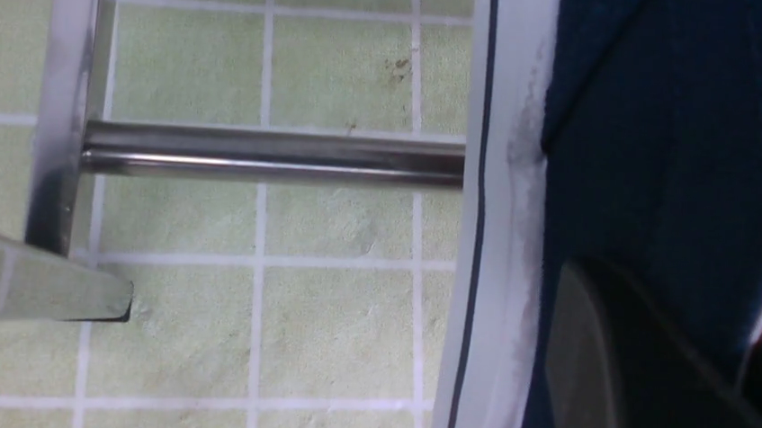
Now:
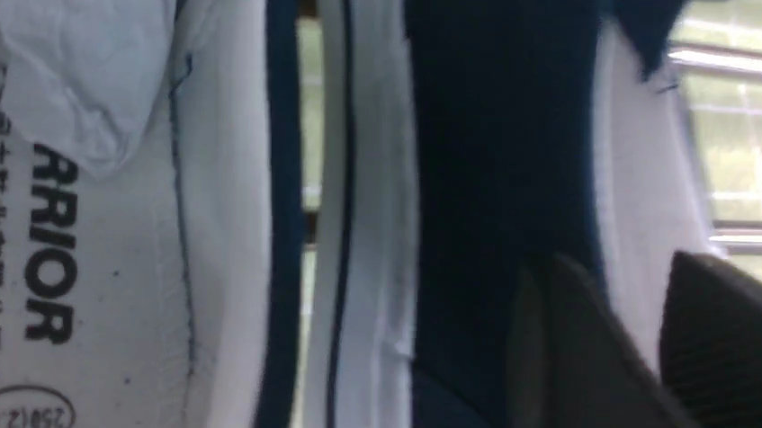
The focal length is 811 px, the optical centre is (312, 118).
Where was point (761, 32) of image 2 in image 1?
out of view
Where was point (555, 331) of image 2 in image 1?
on the gripper
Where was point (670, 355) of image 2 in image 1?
on the gripper
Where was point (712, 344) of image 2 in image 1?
on the gripper
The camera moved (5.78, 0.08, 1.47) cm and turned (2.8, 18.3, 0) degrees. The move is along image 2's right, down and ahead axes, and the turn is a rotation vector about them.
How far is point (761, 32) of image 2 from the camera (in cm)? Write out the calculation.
In image 1: out of view, so can't triangulate
Estimated depth: about 38.5 cm
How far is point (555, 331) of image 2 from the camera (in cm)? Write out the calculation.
In image 1: it moves with the camera, so can't triangulate
Estimated depth: about 9.8 cm
